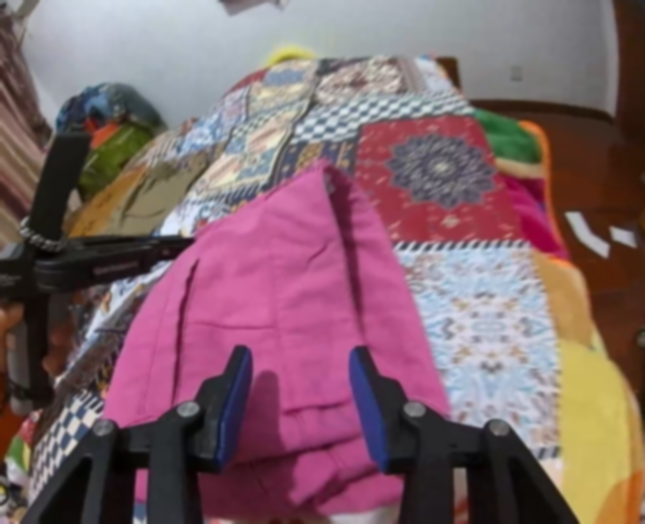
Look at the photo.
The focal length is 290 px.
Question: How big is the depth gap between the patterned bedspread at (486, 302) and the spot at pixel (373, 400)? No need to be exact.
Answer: 0.09 m

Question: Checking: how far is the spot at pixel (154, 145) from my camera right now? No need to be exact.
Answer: 1.04 m

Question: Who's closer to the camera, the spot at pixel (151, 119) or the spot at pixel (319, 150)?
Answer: The spot at pixel (319, 150)

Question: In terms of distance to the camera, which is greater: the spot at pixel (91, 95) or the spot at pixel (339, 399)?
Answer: The spot at pixel (91, 95)

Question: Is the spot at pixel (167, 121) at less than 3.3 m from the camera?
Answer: Yes

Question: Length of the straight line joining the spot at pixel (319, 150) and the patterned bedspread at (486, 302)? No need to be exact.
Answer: 0.24 m

